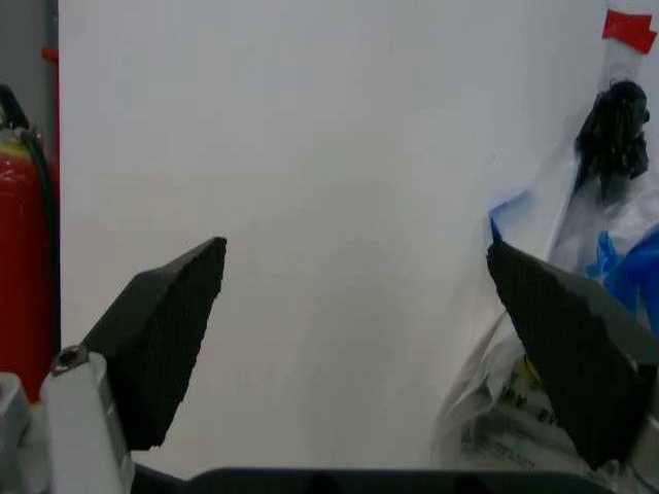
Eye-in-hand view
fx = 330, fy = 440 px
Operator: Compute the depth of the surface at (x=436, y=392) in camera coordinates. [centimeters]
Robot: 50.8
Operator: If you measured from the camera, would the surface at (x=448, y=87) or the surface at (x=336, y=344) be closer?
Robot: surface at (x=448, y=87)
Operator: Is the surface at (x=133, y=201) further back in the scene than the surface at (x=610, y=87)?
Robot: Yes
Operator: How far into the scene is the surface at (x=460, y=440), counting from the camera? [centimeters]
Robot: 47.0
